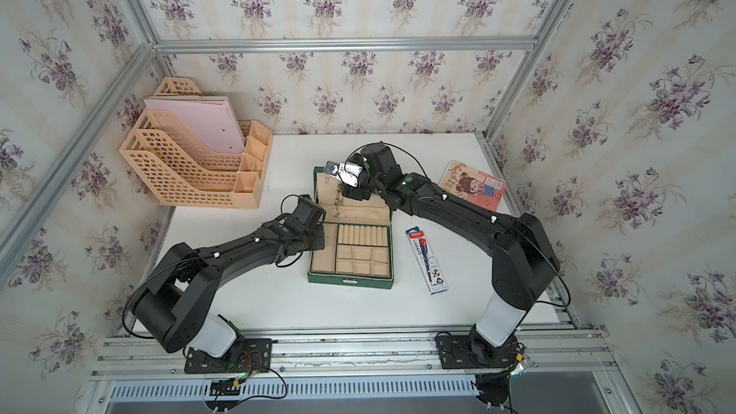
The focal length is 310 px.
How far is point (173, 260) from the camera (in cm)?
46.1
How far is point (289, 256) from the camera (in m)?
0.648
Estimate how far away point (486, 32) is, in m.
0.973
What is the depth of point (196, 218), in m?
0.995
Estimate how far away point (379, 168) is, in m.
0.674
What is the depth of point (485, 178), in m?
1.090
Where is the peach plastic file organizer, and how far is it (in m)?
(164, 154), 0.959 m
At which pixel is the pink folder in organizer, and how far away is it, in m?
(216, 129), 0.970 m
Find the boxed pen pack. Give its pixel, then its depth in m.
(435, 283), 0.848 m
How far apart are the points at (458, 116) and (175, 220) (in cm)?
110.0
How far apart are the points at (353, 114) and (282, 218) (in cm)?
61.5
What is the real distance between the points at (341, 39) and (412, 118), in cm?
43.5
